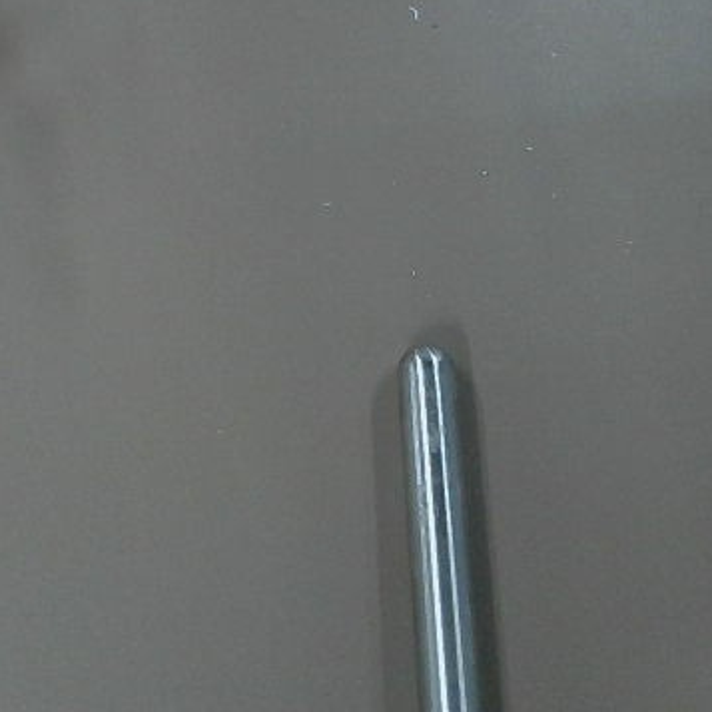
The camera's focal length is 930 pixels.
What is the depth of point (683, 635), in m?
0.383
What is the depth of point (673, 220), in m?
0.426
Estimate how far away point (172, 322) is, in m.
0.394
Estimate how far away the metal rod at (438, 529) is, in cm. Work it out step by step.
True size ≈ 2.1 cm
Opposite edges: (411, 532), (465, 528)
Size in pixels = √((465 - 411)² + (532 - 528)²) = 54 px
Distance = focal length · true size / size in pixels = 930 · 2.1 / 54 = 36.2 cm
